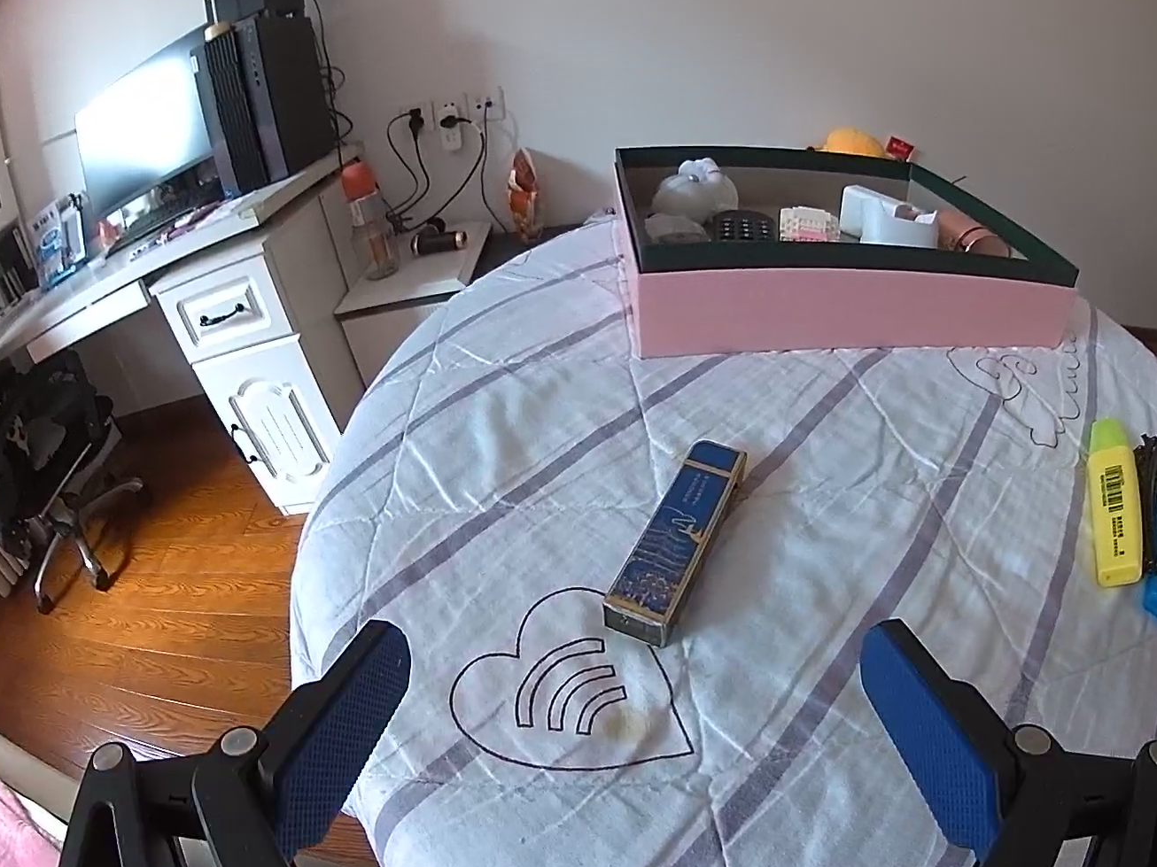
**Question:** How far away does the pink storage box @ 846,305 sit from the point where this was shot in cm? A rough figure will do.
**Answer:** 25 centimeters

**Question:** Judging from the image, how far is the embroidered heart @ 564,695 from the pink storage box @ 846,305 in cm? A rough figure will do.
**Answer:** 22 centimeters

**Question:** How wide is the blue-and-gold rectangular box @ 677,540 from the gripper's point of view in cm? A rough figure will do.
**Answer:** 2 centimeters

